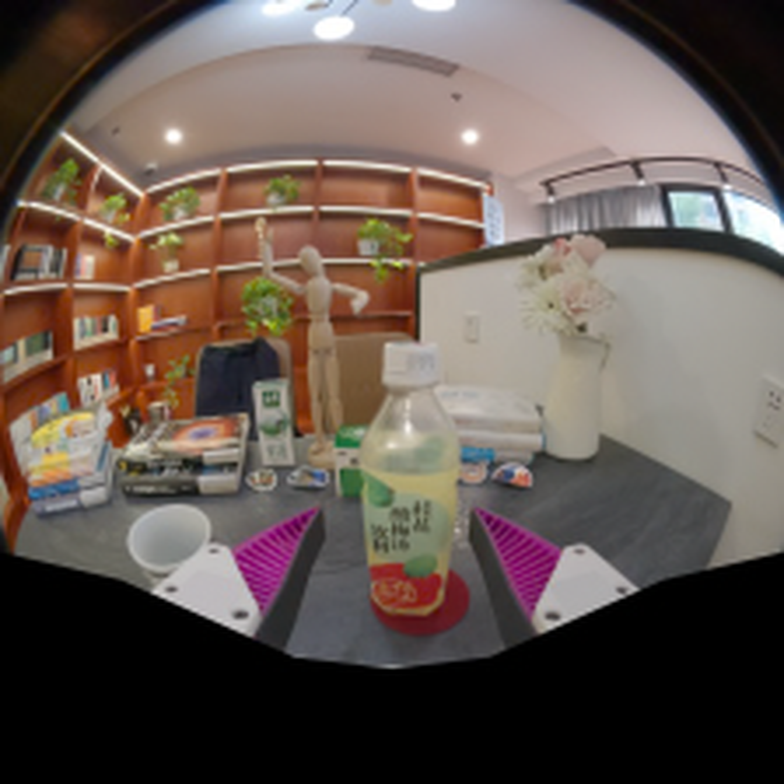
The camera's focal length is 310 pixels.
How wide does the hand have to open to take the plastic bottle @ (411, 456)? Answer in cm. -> 5.0 centimeters
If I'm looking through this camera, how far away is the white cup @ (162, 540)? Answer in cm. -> 17.1 centimeters
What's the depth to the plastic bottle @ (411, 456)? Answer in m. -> 0.153 meters
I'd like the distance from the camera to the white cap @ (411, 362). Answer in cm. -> 15.7 centimeters
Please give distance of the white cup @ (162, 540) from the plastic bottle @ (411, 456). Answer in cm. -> 22.1 centimeters
